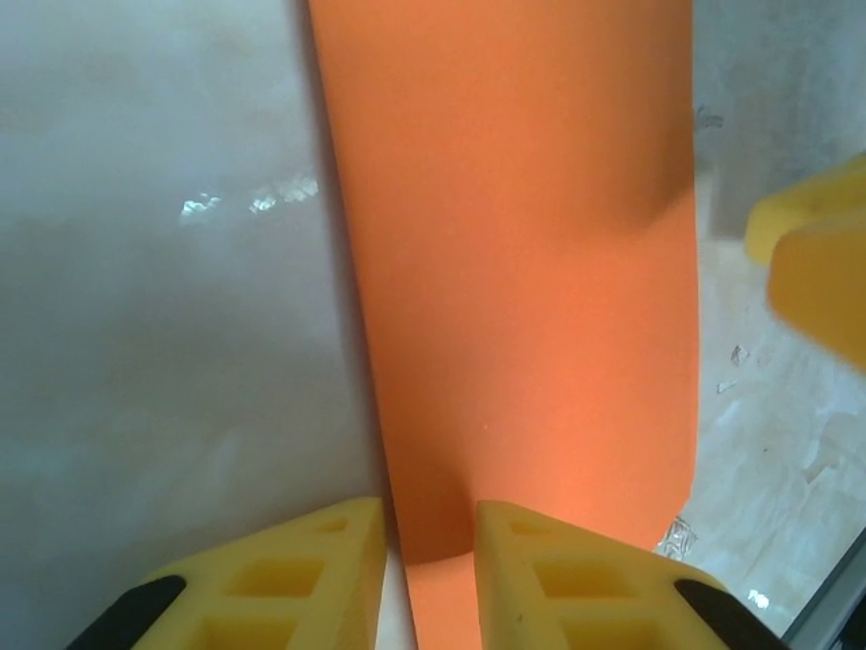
Lateral offset, tool tip to the orange paper near (512, 134)? A rough figure will do.
15 mm right
How far does the arm still need to advance before the fingertips are even with the orange paper near (512, 134)?
1. 50 mm 2. 31 mm
2
